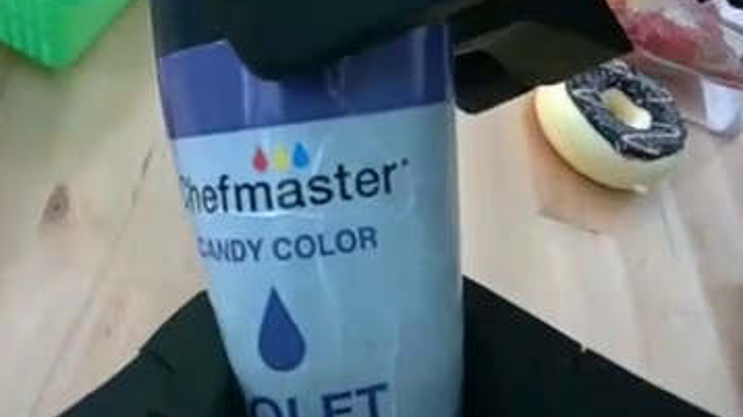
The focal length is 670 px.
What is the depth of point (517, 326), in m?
0.081
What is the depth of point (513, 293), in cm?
29.2
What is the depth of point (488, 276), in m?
0.293
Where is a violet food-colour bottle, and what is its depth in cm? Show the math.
Location: (318, 208)
Endpoints: (179, 174), (455, 155)
Apparent size = sqrt((455 - 179)^2 + (174 - 155)^2) = 277 px
Physical size ≈ 2.9 cm
Distance from the camera = focal length * physical size / apparent size = 670 * 2.9 / 277 = 7.0 cm
